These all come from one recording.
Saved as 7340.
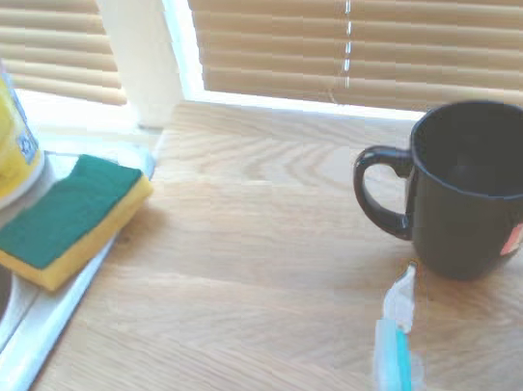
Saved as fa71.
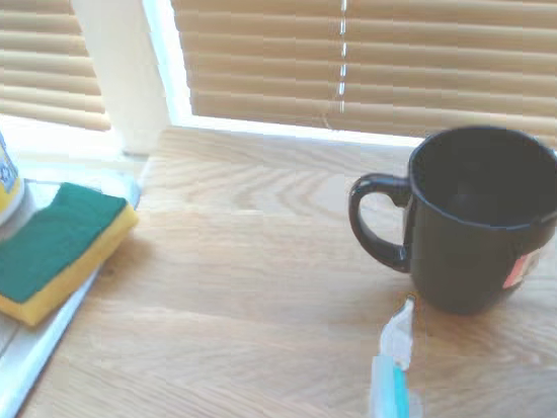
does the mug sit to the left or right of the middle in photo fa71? right
